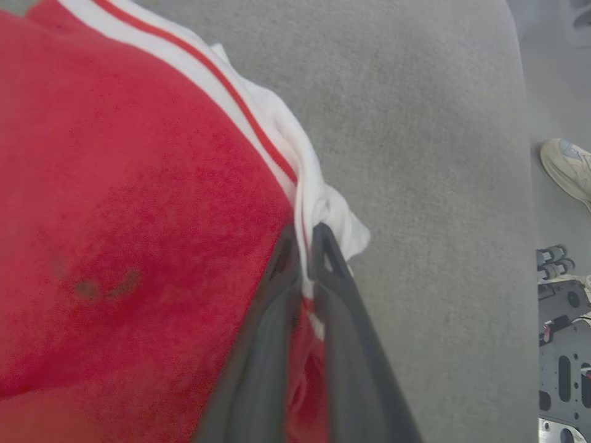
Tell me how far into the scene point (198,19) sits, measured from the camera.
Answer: 0.175 m
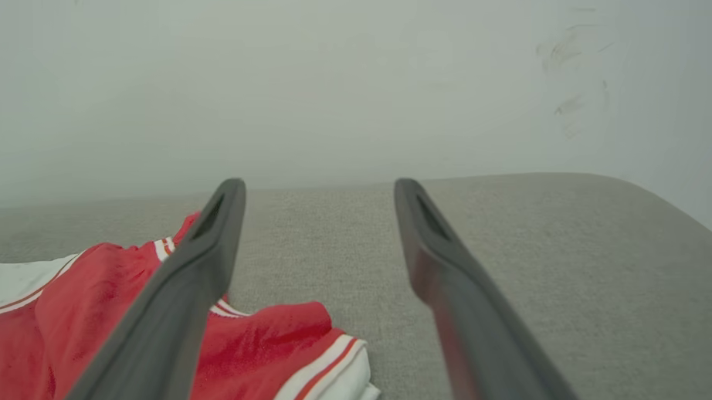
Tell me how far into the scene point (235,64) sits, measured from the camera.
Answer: 0.566 m
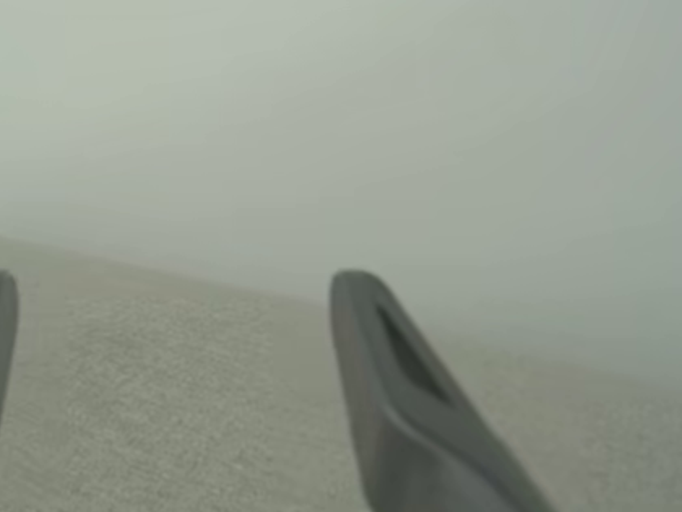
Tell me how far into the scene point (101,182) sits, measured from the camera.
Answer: 0.720 m
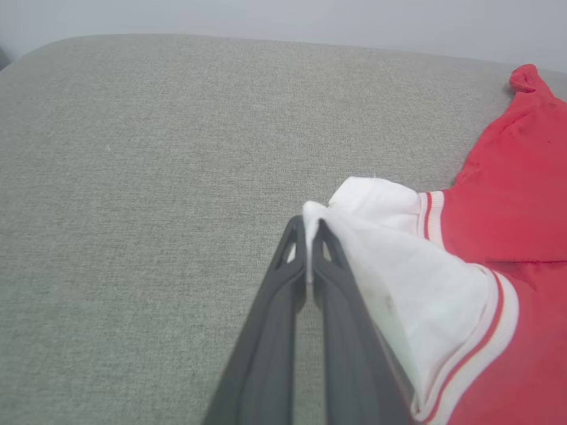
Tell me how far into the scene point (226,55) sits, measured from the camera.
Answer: 0.343 m
